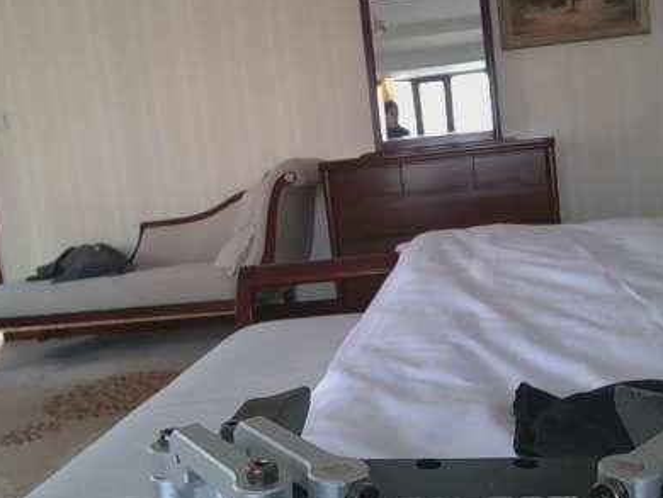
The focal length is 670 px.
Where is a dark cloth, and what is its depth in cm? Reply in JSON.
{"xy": [90, 259], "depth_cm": 359.5}
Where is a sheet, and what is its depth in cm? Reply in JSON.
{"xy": [566, 310], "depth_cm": 86.8}
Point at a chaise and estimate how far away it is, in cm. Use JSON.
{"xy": [208, 250], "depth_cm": 381.2}
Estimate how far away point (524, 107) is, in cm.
372.8
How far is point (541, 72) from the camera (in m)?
3.698
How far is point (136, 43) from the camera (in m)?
3.802
